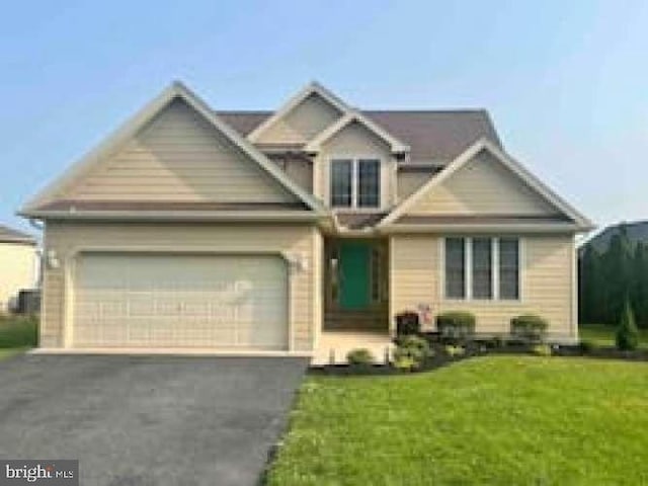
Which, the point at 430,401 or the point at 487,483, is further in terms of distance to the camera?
the point at 430,401

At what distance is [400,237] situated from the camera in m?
20.8

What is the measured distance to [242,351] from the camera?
16375mm

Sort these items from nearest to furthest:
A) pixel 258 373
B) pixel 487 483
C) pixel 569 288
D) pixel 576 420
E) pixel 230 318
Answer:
pixel 487 483
pixel 576 420
pixel 258 373
pixel 230 318
pixel 569 288

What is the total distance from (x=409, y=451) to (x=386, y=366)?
5.75m

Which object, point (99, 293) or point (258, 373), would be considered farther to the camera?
point (99, 293)

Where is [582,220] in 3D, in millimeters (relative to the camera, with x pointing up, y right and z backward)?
(604, 6855, -20078)

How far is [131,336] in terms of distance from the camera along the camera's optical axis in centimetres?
1659

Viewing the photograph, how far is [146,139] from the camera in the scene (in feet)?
56.6

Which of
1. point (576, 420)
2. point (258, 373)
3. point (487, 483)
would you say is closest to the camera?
point (487, 483)

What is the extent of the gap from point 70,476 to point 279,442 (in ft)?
7.53

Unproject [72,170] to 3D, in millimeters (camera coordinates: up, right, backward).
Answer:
(1633, -5676, -17094)

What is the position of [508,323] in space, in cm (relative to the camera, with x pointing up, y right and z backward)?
(-216, 495, -2031)

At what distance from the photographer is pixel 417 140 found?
1005 inches

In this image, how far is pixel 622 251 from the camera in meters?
28.2

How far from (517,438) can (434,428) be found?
99 centimetres

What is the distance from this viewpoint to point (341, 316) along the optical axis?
2333 cm

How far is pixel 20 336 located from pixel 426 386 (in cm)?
1366

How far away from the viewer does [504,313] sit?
2036 cm

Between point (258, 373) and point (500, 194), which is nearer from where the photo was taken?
point (258, 373)

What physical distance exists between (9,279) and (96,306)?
877 inches

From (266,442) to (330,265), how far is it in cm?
1500

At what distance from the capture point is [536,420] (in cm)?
958
